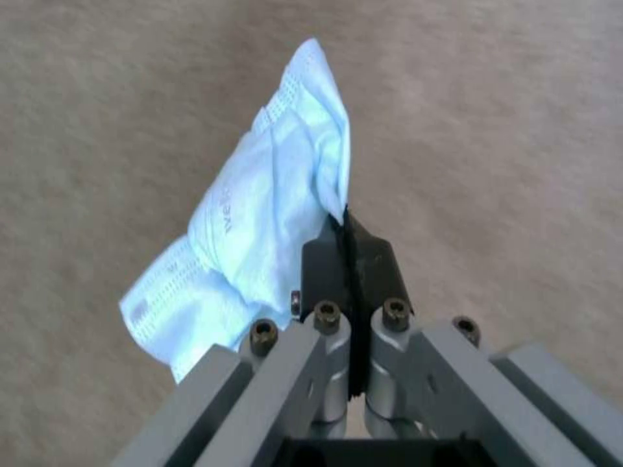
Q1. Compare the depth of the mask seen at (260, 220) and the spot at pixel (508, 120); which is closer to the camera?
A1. The mask seen at (260, 220)

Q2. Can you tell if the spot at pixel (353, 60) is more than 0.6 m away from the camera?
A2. No

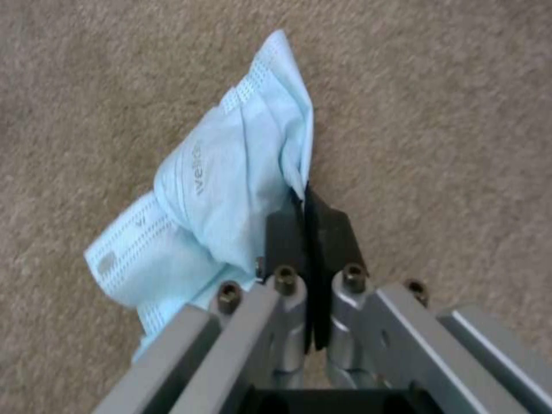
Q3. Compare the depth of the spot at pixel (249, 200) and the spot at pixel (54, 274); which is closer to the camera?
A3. The spot at pixel (249, 200)

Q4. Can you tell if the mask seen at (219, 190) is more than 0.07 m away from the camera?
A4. Yes

